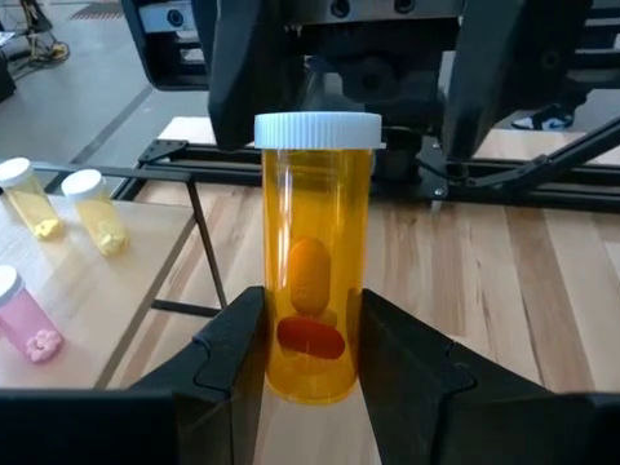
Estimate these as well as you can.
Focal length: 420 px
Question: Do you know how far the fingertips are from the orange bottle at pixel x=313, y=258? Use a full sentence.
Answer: The separation between the fingertips and the orange bottle at pixel x=313, y=258 measures 24 mm.

